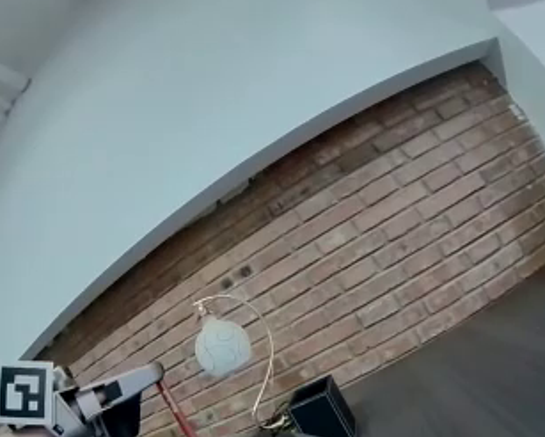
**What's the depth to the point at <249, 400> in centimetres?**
69.2 cm

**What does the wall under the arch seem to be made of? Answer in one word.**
Brick

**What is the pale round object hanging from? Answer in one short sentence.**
It is hanging from the end of a thin, curved stand.

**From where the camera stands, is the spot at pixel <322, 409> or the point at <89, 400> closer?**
The point at <89, 400>

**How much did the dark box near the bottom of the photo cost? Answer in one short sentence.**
The photo can't tell us what the dark box cost.

